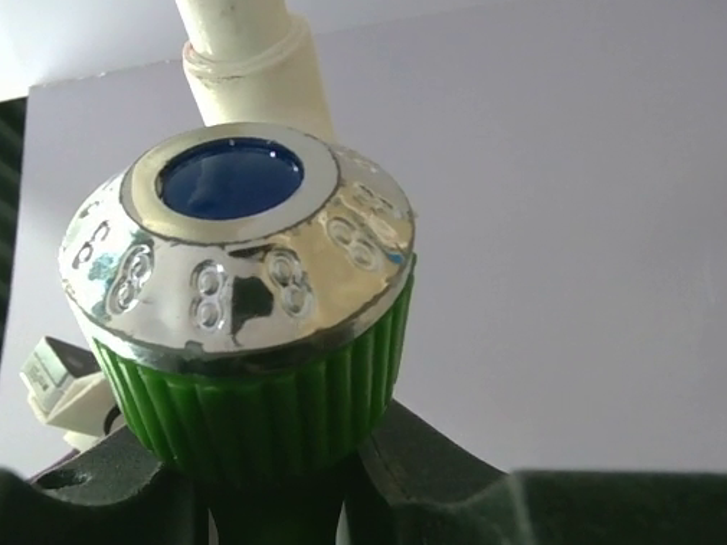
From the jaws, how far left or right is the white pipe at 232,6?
10 millimeters to the left
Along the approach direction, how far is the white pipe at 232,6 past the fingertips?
59 millimeters
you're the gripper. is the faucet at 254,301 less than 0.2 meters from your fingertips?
yes
